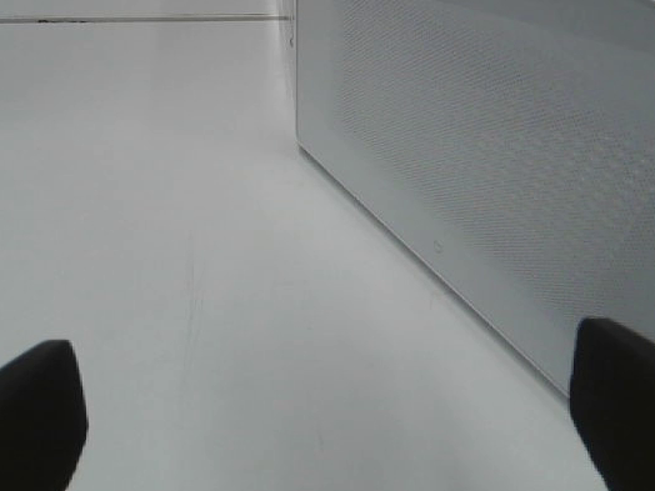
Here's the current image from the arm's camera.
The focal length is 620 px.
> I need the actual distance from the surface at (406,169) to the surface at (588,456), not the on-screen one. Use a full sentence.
The actual distance between the surface at (406,169) and the surface at (588,456) is close to 8.3 inches.
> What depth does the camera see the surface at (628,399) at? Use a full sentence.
Seen from the camera, the surface at (628,399) lies at a depth of 4.1 inches.
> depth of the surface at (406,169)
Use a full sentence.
From where the picture was taken, the surface at (406,169) is about 16.7 inches away.
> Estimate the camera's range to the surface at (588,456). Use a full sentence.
The surface at (588,456) sits 14.6 inches from the camera.
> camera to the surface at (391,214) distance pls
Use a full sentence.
From where the picture was taken, the surface at (391,214) is about 18.6 inches away.
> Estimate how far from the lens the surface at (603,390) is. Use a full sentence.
Measured from the camera, the surface at (603,390) is 4.4 inches away.
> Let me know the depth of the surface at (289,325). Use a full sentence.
The surface at (289,325) lies at roughly 16.9 inches from the camera.
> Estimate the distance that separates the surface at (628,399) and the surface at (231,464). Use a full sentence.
The 3D distance between the surface at (628,399) and the surface at (231,464) comes to 11.8 inches.
